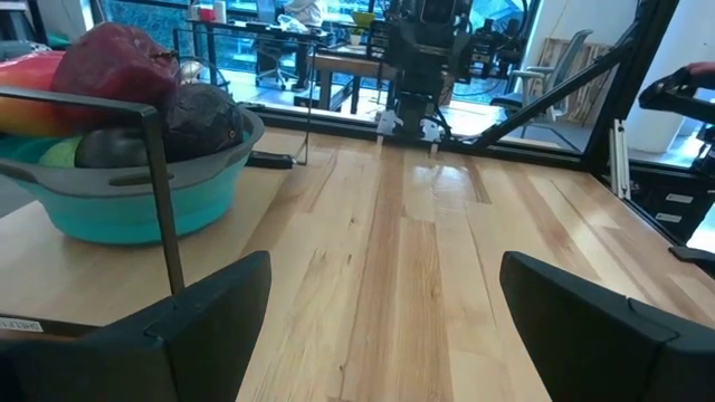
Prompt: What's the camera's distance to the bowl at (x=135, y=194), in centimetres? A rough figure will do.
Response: 21 centimetres

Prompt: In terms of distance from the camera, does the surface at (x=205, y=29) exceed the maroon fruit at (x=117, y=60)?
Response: Yep

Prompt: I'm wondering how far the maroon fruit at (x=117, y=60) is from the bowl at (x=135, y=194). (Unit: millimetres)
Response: 96 millimetres

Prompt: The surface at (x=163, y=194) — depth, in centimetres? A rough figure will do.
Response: 17 centimetres

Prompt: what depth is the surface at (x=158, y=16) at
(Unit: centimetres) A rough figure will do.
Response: 389 centimetres

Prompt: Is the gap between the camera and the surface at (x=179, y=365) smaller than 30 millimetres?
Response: Nope

